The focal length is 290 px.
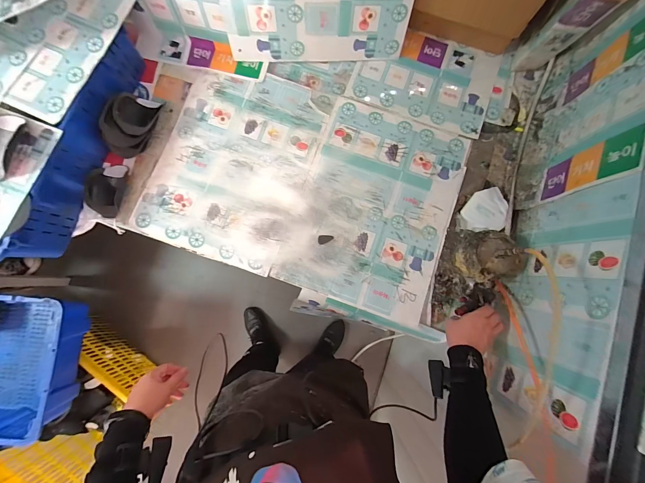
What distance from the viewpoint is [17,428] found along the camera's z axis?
0.926 metres

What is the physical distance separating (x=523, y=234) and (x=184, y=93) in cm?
97.6

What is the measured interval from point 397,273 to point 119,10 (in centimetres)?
90.2

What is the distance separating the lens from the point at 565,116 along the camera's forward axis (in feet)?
2.330

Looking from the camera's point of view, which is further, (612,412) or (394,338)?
(394,338)

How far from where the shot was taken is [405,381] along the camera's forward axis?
3.624 ft

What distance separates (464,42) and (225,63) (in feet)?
2.244

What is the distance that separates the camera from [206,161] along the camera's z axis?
2.609 feet

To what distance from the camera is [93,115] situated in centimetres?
70.7

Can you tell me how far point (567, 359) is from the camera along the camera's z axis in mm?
498

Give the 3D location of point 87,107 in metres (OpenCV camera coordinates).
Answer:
(-0.546, -0.312, 0.683)

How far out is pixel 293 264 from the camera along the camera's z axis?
0.751 metres

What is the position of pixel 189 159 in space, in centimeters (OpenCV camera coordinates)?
(-36.0, -22.2, 79.4)

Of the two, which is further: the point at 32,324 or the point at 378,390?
the point at 378,390

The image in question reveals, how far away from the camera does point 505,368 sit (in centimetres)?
63.6

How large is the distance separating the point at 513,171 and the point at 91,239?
1.849 metres

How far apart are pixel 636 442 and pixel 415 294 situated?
418 mm

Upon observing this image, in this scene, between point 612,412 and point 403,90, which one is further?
point 403,90

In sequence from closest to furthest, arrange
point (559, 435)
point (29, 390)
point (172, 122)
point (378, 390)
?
1. point (559, 435)
2. point (172, 122)
3. point (29, 390)
4. point (378, 390)

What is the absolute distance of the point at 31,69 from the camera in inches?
25.78

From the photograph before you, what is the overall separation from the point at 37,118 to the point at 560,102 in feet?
4.039

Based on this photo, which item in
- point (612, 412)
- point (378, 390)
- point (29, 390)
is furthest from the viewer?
point (378, 390)

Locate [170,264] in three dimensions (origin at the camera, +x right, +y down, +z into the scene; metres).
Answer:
(-0.782, 0.117, 1.522)
